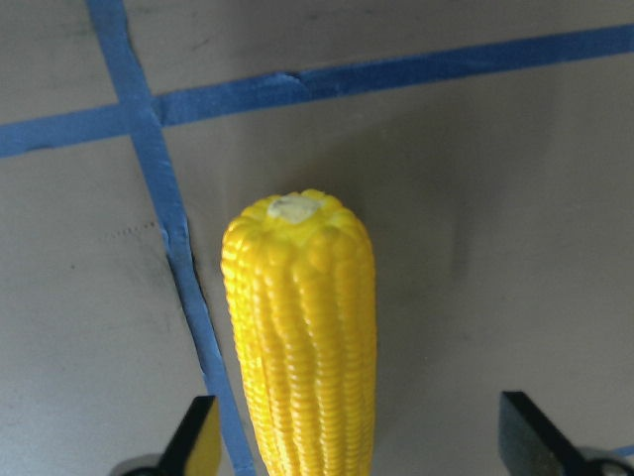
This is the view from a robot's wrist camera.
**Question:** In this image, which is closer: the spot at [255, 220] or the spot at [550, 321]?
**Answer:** The spot at [255, 220]

